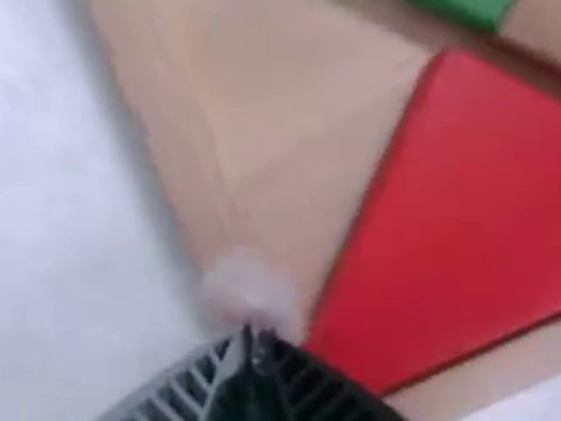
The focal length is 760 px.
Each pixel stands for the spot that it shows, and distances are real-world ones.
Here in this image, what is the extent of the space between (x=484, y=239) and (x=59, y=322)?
3.00 inches

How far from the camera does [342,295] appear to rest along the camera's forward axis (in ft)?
0.437

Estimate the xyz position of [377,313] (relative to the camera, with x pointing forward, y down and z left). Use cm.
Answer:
(13.4, 1.8, -1.7)

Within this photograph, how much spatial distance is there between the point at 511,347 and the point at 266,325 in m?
0.045

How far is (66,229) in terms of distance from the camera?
134 mm

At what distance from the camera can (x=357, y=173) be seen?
0.445 ft

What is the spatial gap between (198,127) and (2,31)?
3.6 centimetres

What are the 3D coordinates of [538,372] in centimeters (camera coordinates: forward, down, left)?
(13.9, 3.0, -4.7)

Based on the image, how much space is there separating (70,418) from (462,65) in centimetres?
9.3

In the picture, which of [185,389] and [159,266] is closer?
[185,389]

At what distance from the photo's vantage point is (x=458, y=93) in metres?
0.131

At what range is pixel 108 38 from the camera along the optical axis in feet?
0.422

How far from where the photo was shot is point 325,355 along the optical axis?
135 millimetres

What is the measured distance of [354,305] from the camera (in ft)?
0.438

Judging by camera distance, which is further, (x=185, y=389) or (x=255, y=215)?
(x=255, y=215)

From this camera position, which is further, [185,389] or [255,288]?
[255,288]

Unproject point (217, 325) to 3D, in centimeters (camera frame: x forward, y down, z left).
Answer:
(13.7, 2.1, 1.1)

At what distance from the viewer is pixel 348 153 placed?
0.443 ft

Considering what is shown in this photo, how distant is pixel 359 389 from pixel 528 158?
0.053m

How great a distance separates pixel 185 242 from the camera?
135mm
